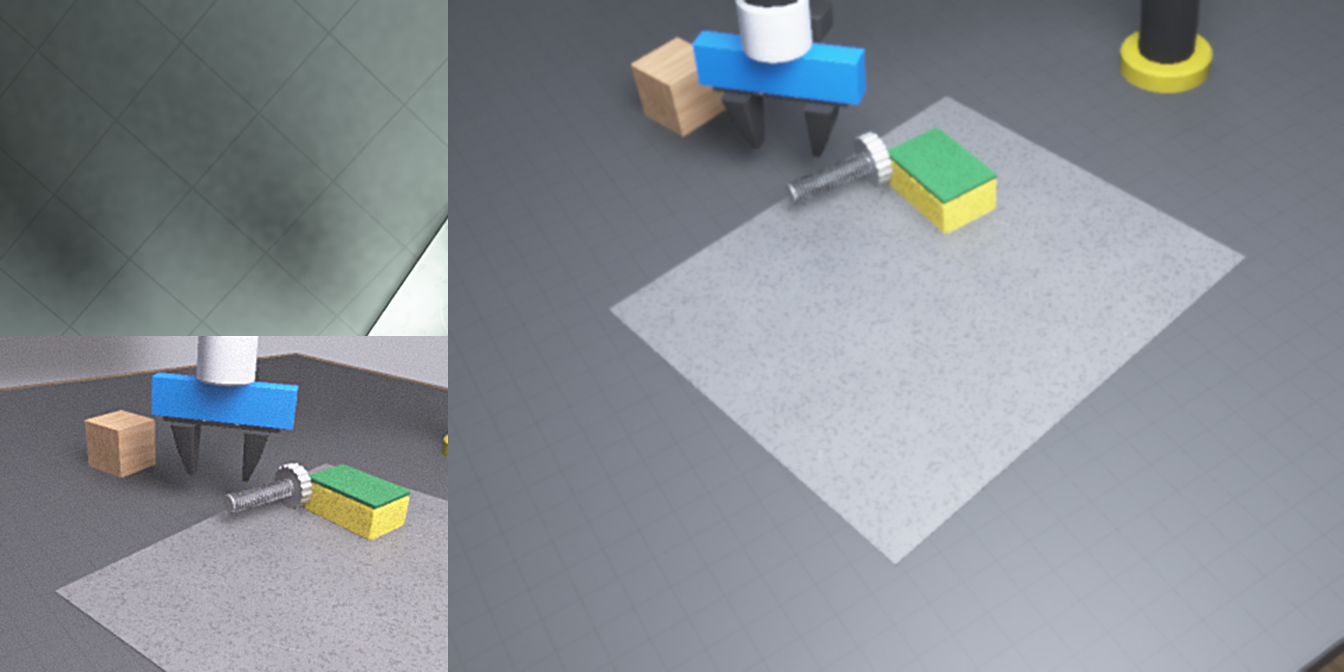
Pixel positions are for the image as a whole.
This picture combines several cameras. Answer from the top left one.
Question: i need the depth for point <260, 7>
(Unit: inches)
Answer: about 4.4 inches

Question: What's the length of the vector from point <340, 60> to point <260, 7>, in inches?
Answer: about 1.0 inches

Question: What distance is point <227, 331> from the camera at, in inches?
Answer: about 4.7 inches

Question: Report the depth value at point <301, 140>. (Unit: inches)
Answer: about 4.5 inches

Question: Give me the depth of point <340, 60>. (Unit: inches)
Answer: about 4.4 inches

Question: What's the distance from my viewpoint to point <291, 167>, in inches?
Answer: about 4.5 inches

Question: Measure the straight-line distance from point <55, 25> to point <291, 167>. (Unit: inches)
Answer: about 2.9 inches

